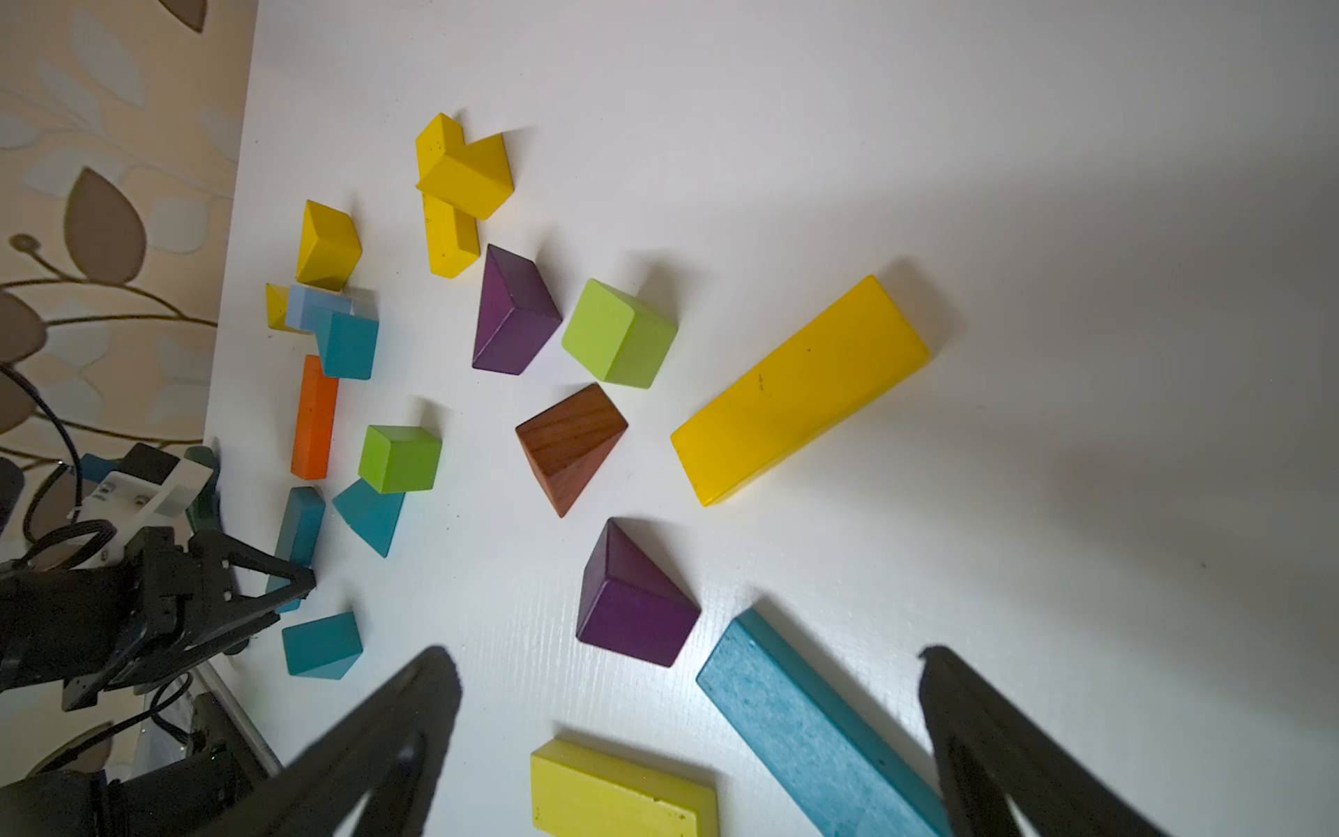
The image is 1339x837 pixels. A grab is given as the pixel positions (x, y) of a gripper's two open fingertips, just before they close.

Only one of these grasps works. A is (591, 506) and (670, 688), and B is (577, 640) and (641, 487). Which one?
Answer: B

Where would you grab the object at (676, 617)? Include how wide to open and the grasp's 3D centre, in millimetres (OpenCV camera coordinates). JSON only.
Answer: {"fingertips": [[605, 679], [652, 500]], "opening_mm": 76, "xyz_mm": [-22, 71, 197]}

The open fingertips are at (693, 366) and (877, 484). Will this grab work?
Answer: Yes

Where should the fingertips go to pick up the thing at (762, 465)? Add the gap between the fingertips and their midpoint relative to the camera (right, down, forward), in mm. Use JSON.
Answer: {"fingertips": [[755, 343], [833, 472]], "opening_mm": 52, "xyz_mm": [40, -2, 169]}

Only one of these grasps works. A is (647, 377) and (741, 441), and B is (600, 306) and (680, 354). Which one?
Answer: B

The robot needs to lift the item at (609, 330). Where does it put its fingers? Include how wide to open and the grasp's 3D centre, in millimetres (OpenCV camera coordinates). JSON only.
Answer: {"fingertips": [[614, 392], [665, 294]], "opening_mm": 45, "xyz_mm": [-17, -26, 201]}

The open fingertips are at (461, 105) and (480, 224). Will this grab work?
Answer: Yes

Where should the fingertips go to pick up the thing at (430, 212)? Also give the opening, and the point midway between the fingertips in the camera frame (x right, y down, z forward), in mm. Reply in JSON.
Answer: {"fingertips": [[419, 228], [506, 133]], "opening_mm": 87, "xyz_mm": [-130, -124, 276]}

